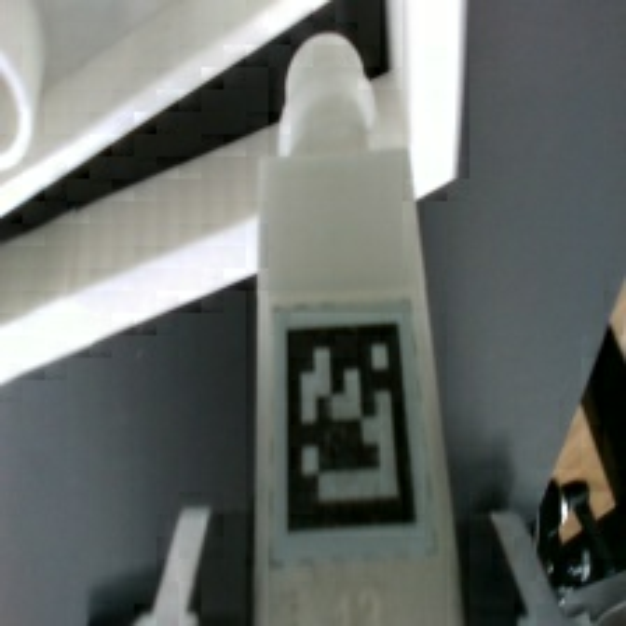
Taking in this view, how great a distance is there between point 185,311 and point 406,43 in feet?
0.490

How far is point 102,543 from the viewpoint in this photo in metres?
0.364

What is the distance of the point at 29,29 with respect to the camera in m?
0.156

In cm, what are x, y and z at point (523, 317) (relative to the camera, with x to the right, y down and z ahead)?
(14.6, 0.4, 31.3)

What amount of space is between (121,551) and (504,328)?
12.78 inches

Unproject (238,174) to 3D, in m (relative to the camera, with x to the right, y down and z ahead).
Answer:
(-0.035, -0.033, 0.195)

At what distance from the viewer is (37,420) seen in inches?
10.79

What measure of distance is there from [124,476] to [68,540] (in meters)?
0.073

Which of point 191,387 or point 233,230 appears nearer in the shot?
point 233,230

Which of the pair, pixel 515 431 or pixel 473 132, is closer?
pixel 473 132

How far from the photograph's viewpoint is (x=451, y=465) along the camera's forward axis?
1.341ft

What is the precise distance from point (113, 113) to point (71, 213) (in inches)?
2.60

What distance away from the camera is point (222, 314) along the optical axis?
258mm

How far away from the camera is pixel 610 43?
0.215 metres

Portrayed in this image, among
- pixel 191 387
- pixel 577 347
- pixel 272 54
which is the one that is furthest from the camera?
pixel 577 347

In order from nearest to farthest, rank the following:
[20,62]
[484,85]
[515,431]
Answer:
[20,62] < [484,85] < [515,431]

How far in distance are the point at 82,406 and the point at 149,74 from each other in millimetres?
167

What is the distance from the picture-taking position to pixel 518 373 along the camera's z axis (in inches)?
13.77

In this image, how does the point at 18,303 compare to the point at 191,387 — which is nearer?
the point at 18,303

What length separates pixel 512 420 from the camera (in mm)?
386

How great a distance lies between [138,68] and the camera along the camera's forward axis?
16.1 centimetres

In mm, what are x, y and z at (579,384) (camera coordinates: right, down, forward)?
(223, 36, 377)

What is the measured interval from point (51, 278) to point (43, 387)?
85 millimetres
